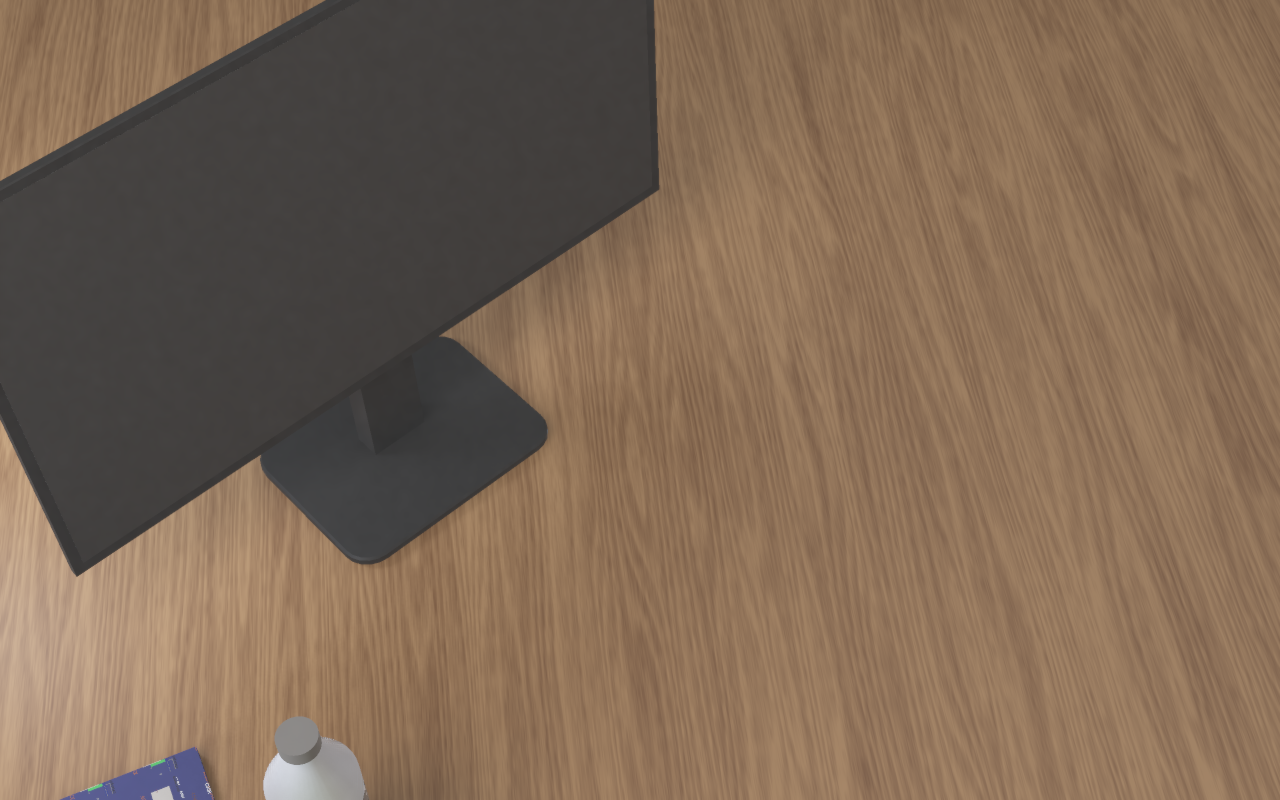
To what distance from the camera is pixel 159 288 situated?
1347 mm

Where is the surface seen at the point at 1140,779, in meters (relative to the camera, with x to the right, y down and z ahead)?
(0.389, 0.295, 1.462)

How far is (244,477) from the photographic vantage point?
1.672 m

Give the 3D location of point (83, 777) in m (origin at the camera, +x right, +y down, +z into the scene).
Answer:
(-0.441, 0.299, 1.489)

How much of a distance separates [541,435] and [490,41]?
390mm

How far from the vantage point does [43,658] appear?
1.560 m

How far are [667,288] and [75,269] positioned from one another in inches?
26.13

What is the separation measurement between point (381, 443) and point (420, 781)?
0.327 meters

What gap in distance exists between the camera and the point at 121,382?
4.515ft

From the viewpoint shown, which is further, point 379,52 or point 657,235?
point 657,235

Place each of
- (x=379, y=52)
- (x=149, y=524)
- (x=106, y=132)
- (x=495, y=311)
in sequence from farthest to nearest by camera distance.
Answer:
1. (x=495, y=311)
2. (x=149, y=524)
3. (x=379, y=52)
4. (x=106, y=132)

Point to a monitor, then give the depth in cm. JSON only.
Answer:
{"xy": [313, 263], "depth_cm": 144.7}

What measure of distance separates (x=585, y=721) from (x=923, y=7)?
0.944 meters

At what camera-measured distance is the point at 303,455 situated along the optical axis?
1.673 meters

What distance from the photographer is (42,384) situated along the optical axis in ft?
4.336

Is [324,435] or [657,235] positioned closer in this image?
[324,435]

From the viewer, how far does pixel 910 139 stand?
1921 mm

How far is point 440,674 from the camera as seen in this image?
5.050 ft
